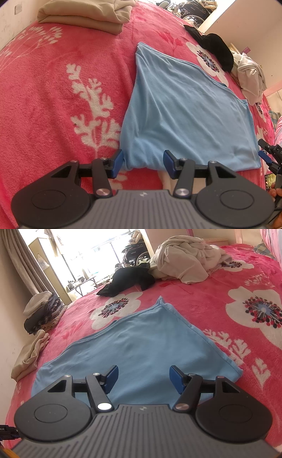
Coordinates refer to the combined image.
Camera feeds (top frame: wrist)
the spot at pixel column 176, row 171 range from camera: 9.4cm
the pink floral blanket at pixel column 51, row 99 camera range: 15.4cm
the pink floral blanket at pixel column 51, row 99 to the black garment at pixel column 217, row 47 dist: 74.0cm
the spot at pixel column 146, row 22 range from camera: 42.3cm
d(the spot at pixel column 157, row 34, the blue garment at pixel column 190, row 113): 30.1cm
